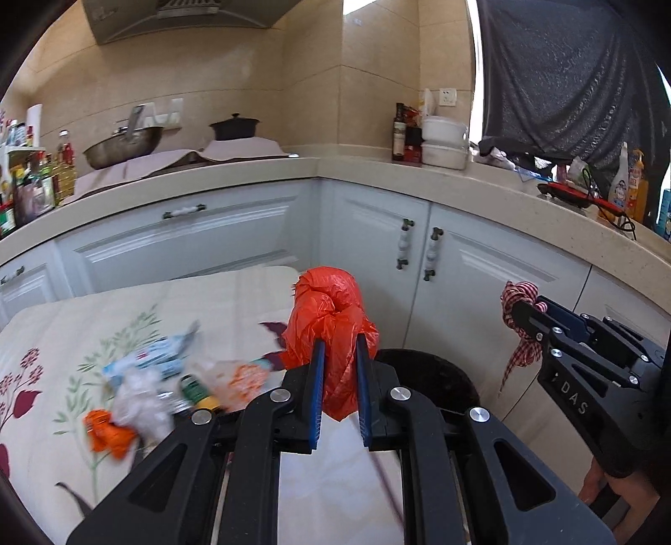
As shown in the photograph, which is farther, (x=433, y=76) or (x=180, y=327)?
(x=433, y=76)

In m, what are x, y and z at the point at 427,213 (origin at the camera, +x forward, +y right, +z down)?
(0.495, 0.182, -0.140)

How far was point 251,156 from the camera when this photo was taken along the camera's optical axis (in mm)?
641

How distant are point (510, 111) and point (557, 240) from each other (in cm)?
81.0

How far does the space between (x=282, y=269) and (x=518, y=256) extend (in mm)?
417

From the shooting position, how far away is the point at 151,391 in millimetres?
155

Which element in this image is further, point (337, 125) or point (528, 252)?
point (337, 125)

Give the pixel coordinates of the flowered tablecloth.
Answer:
[63,336]

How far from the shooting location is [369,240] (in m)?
0.663

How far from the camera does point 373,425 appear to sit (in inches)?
2.65

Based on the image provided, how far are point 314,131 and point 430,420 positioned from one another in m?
1.042

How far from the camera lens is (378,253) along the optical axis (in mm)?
649

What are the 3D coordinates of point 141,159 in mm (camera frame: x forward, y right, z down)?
(508, -564, -348)

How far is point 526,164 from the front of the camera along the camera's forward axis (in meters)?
0.659

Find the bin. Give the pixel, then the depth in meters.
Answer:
(436, 377), 0.490 meters

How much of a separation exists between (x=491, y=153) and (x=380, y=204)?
53.9 centimetres

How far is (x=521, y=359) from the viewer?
16.1 cm

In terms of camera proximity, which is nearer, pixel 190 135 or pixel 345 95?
pixel 345 95

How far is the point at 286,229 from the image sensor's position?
764 mm
